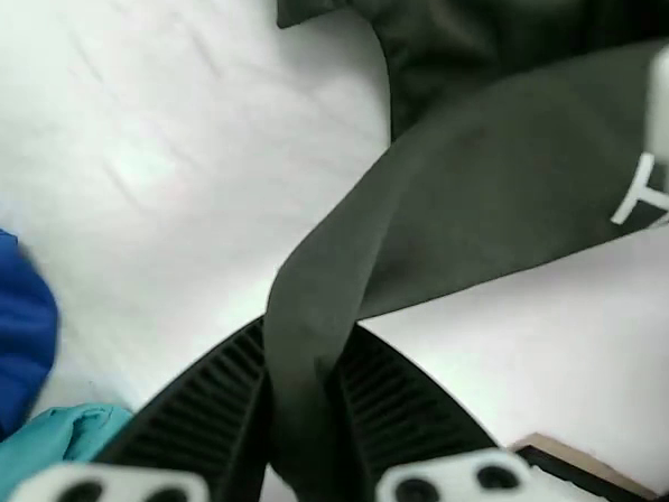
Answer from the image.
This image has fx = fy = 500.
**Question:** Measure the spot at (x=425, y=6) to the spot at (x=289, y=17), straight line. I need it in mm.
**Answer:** ~45 millimeters

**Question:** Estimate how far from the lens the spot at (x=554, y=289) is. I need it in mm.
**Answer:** ~193 millimeters

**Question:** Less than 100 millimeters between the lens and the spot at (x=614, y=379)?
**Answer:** no

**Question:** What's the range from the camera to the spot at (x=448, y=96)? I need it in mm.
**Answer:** ~171 millimeters

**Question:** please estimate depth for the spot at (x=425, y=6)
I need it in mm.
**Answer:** ~162 millimeters

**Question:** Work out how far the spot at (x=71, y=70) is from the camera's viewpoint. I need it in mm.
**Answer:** ~184 millimeters

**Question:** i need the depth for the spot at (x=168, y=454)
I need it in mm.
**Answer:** ~82 millimeters

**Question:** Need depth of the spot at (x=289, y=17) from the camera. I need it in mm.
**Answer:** ~171 millimeters

